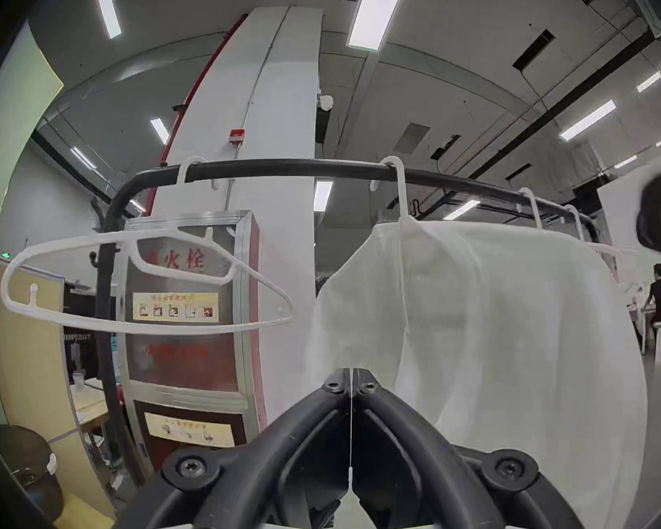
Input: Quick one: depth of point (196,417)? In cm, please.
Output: about 74.6 centimetres
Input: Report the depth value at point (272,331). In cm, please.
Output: about 108.2 centimetres
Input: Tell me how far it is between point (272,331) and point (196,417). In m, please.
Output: about 0.553 metres
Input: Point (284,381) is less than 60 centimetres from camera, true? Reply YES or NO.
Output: NO
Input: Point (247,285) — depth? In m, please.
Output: about 0.905 metres
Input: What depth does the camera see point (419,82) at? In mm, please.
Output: about 2930 millimetres
